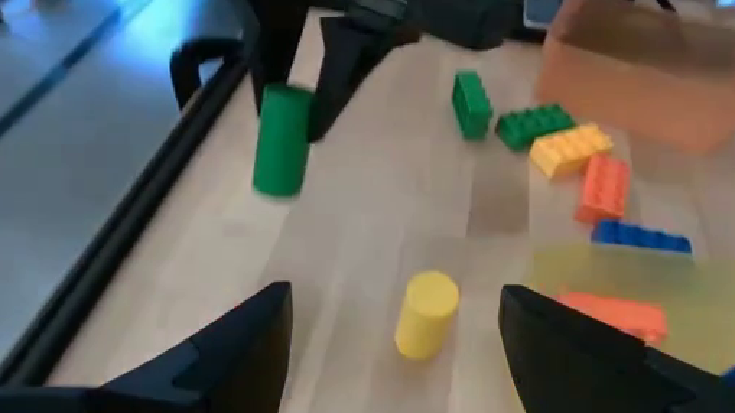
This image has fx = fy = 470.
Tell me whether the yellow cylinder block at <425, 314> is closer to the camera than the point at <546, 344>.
nope
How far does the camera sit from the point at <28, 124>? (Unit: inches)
66.4
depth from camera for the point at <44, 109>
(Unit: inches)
69.1
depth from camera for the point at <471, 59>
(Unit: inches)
21.1
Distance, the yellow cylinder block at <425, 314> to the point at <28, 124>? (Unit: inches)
77.7
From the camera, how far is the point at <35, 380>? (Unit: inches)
10.4
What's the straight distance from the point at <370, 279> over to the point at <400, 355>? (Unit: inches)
2.4
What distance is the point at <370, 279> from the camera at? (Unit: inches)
13.3
